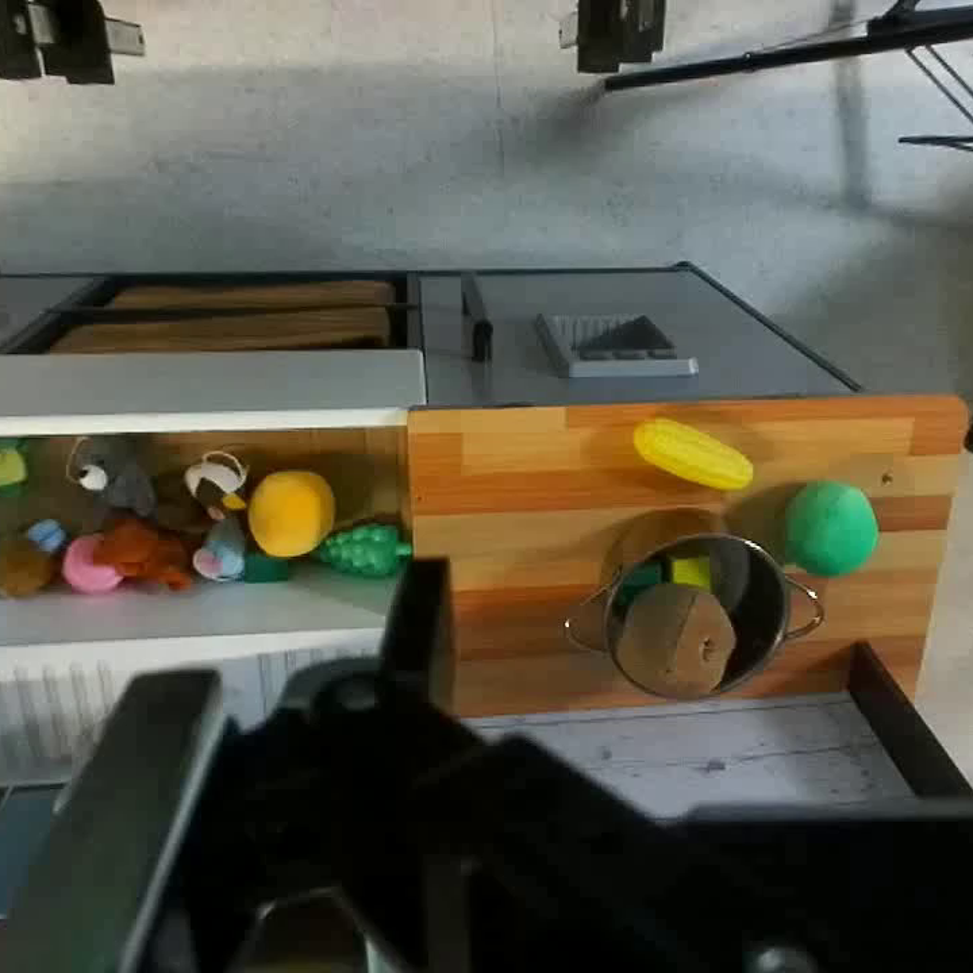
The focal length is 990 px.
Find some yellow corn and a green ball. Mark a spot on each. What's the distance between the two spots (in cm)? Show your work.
Yellow corn: pixel (673, 443), depth ≈ 65.2 cm
Green ball: pixel (830, 515), depth ≈ 68.1 cm
Gap across the image ≈ 12.1 cm
Depth gap = 68.1 - 65.2 = 2.9 cm
Total distance = √(gap across the image² + depth gap²) = √(12.1² + 2.9²) = 12.4 cm
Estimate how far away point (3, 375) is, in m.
0.694
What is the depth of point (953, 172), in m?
1.242
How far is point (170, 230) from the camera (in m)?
1.115
